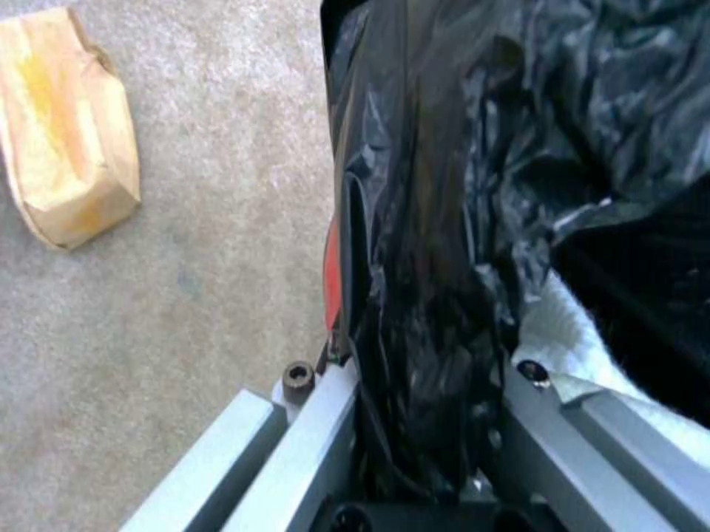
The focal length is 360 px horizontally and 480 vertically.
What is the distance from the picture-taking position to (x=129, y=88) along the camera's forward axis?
1.488ft

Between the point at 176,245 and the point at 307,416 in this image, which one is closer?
the point at 307,416

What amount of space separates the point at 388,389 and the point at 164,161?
45.7 centimetres

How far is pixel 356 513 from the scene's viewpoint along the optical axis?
2.79 inches

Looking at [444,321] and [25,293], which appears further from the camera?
[25,293]

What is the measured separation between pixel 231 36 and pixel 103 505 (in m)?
0.50

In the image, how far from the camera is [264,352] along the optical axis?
18.03 inches

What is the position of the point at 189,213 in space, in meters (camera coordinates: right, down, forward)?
(-0.205, -0.047, 0.453)

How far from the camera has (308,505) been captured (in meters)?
0.07

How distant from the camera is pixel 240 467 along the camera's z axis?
77mm

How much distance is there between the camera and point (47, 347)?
34.1 cm

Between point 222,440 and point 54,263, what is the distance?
39.1 centimetres

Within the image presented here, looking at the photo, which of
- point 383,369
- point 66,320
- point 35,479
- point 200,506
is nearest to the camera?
point 200,506

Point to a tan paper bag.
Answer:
(66, 125)

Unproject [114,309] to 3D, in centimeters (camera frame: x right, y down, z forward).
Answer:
(-25.3, 3.6, 38.0)

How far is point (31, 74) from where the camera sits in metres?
0.33

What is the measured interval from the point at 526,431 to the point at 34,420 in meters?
0.41

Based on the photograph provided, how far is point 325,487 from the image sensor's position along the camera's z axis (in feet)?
0.26
